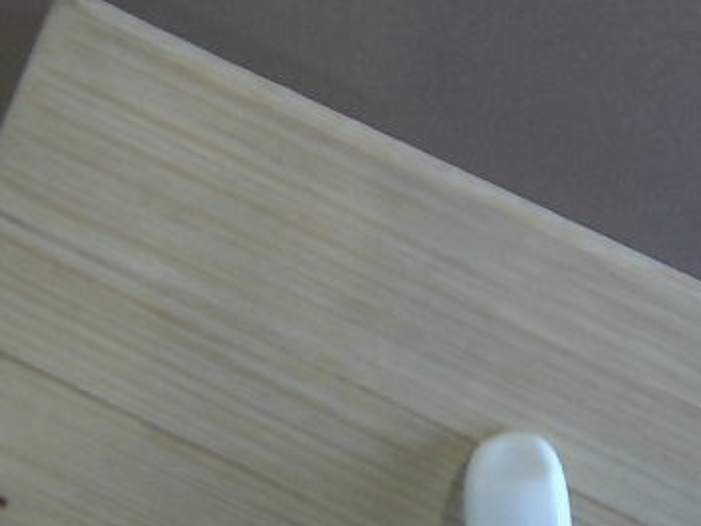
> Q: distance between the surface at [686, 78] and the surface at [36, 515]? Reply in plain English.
My estimate is 14.2 cm.
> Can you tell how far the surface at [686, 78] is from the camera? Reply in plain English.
Around 16.3 cm.
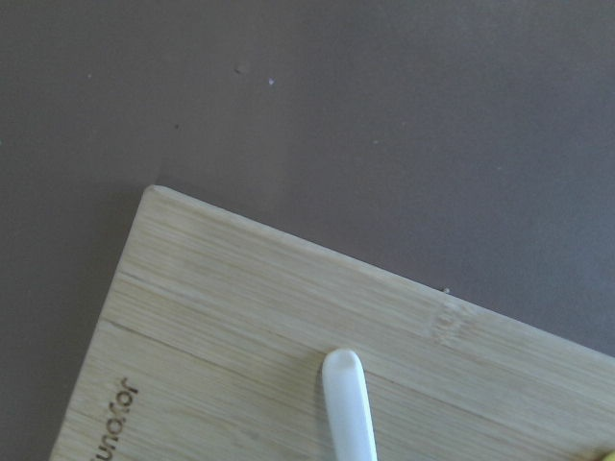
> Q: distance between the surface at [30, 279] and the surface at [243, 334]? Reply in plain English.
My estimate is 11.3 cm.
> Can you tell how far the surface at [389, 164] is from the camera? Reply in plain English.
Around 20.2 cm.
